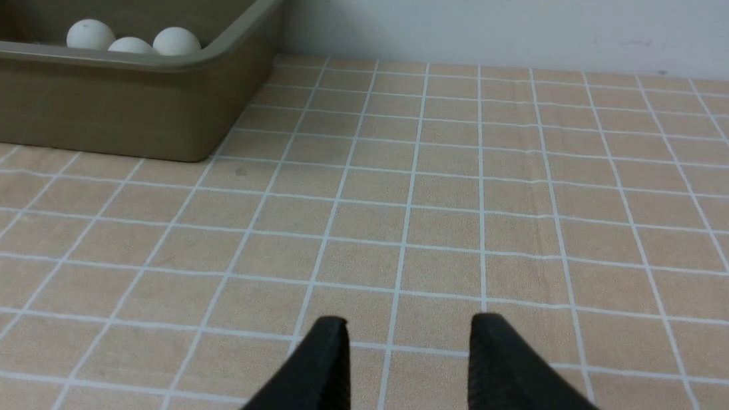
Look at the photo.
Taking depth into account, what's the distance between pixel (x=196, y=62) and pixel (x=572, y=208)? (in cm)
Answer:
approximately 25.5 cm
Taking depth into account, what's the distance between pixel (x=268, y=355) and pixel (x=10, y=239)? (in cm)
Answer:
approximately 18.8 cm
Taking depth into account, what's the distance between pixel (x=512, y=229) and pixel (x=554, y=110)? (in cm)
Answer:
approximately 17.4 cm
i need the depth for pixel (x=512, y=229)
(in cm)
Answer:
approximately 37.9 cm
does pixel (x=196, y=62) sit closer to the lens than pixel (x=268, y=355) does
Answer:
no
